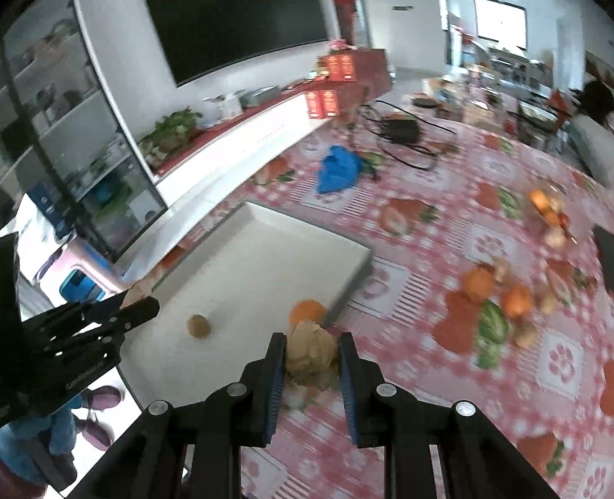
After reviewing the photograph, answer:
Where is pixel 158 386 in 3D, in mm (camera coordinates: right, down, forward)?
(-170, 150, 230)

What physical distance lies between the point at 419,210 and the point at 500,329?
0.20m

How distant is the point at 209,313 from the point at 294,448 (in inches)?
7.13

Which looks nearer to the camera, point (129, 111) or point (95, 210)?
point (95, 210)

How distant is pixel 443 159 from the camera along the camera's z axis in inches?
16.88

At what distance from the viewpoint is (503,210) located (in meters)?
0.32

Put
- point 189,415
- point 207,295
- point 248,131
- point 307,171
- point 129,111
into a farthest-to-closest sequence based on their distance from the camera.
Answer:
point 248,131 > point 129,111 > point 307,171 > point 207,295 > point 189,415

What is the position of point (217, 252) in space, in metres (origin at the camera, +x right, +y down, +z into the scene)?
(-0.128, 0.002, 0.359)

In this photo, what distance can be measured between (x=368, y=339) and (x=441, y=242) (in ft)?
0.52

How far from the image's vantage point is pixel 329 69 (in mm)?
2107

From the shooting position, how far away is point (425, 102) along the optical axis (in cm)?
76.1

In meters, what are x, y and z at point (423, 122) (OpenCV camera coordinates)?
(0.289, -0.326, 0.555)

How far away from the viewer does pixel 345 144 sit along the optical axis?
0.52 m

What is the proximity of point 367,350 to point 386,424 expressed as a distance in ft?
0.59

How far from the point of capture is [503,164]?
397mm

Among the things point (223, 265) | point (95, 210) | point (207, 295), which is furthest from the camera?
point (95, 210)

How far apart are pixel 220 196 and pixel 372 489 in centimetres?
161.6

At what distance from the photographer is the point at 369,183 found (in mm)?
407

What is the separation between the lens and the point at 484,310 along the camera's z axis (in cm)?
22.6

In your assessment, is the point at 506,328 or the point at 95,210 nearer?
the point at 506,328

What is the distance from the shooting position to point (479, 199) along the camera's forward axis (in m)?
0.34

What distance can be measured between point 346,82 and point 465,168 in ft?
7.23

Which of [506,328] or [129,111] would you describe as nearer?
[506,328]
